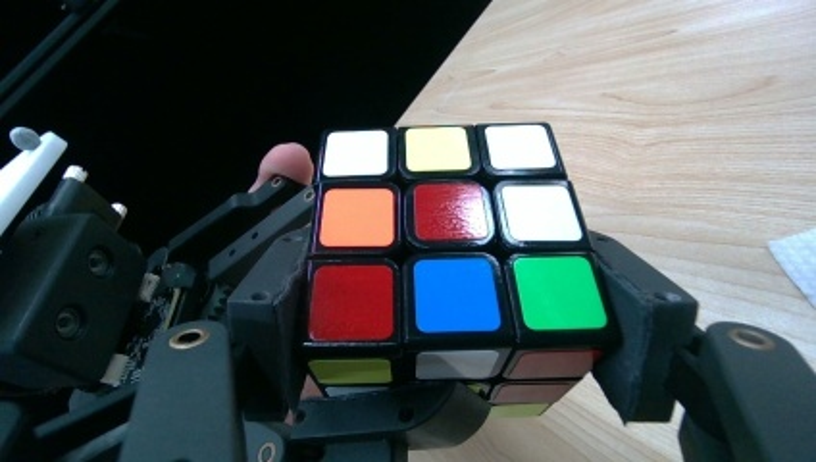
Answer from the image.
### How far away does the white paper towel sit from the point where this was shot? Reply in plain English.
0.17m, roughly.

